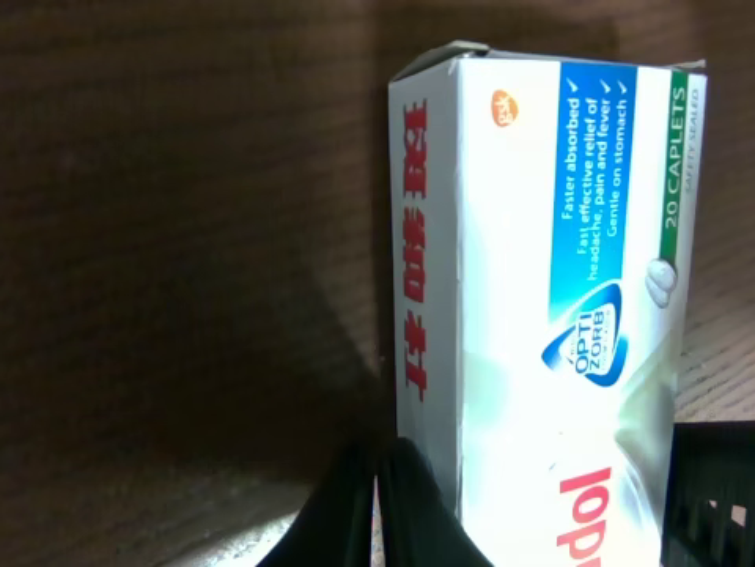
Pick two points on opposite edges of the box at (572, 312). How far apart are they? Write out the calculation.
True span ≈ 5.1 cm
Endpoints: (395, 296), (682, 322)
Span in pixels = √((682 - 395)² + (322 - 296)²) = 288 px
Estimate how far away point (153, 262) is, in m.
0.076
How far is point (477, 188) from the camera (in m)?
0.071
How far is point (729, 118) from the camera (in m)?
0.128
